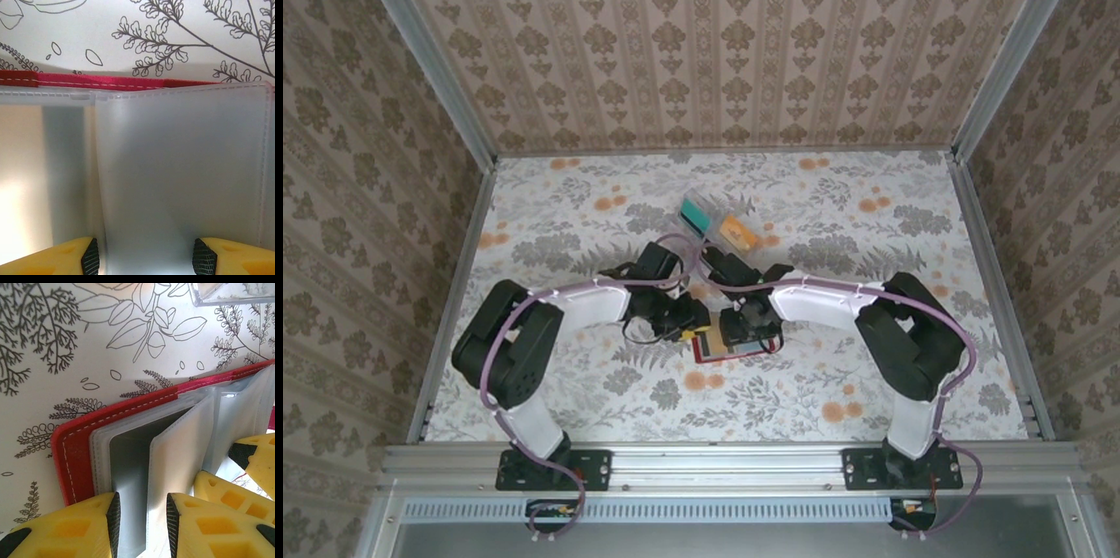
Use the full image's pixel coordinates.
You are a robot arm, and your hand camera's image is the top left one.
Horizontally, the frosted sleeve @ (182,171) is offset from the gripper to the right.
